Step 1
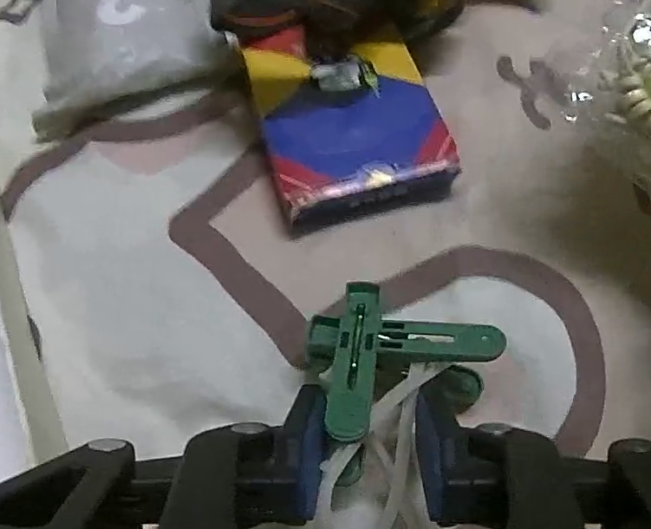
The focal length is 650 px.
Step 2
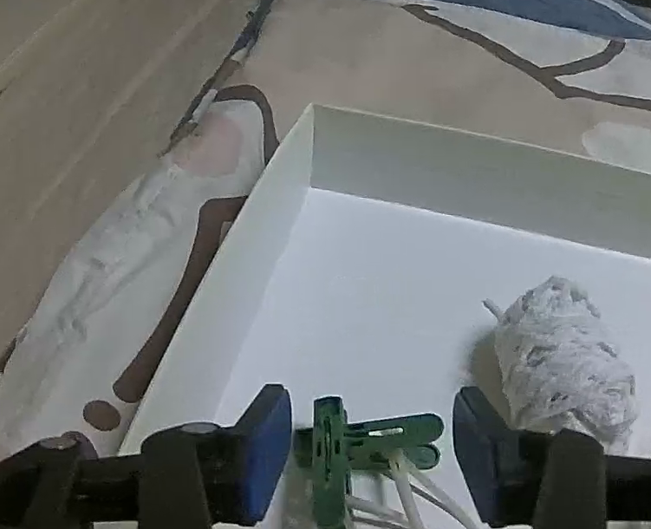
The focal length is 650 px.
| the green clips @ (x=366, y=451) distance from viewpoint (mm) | 215 |
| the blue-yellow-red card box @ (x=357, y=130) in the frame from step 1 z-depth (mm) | 209 |
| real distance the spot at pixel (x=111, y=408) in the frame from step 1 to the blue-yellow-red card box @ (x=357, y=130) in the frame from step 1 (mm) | 117 |
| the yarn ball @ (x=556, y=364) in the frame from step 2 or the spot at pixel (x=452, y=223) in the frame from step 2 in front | yarn ball @ (x=556, y=364) in the frame from step 2 |
